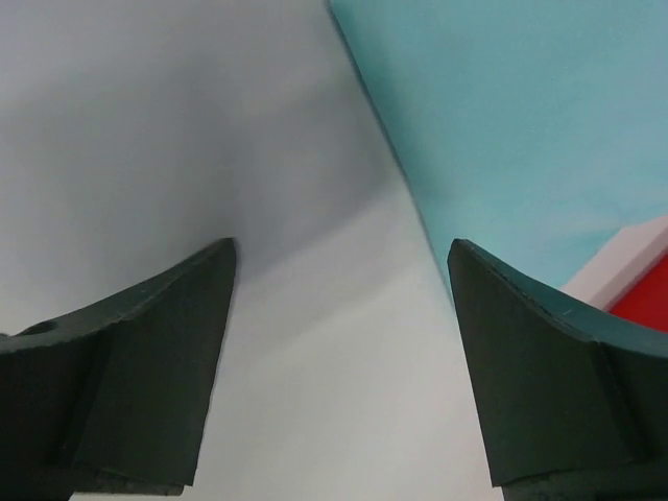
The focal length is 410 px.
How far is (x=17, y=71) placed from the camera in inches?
4.90

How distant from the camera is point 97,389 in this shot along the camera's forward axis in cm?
6.9

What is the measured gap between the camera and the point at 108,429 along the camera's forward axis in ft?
0.238

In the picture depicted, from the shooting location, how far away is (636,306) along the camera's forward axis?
0.397m

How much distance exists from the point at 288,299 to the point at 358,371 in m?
0.070

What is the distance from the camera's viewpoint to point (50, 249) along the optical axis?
0.458ft

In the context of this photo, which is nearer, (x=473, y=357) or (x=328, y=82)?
(x=473, y=357)

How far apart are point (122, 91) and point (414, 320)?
192 millimetres

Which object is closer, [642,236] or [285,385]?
[285,385]

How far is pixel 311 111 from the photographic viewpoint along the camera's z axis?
6.97 inches

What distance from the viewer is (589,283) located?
1.236 ft

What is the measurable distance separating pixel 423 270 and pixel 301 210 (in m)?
0.091

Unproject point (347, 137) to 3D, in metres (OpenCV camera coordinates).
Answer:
(0.010, -0.057, 0.188)

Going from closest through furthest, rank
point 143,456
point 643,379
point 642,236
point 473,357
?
point 643,379 < point 143,456 < point 473,357 < point 642,236

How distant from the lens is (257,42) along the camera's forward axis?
0.158 metres

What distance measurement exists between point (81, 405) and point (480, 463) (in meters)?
0.362

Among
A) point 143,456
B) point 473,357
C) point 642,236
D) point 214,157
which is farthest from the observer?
point 642,236

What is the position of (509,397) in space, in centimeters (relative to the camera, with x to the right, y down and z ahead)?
(4.6, 3.3, 9.9)

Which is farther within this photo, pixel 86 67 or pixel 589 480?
pixel 86 67

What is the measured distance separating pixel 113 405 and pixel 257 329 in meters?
0.119

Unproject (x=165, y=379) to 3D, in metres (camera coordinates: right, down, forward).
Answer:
(-0.036, 0.027, 0.095)

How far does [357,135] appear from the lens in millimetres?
190
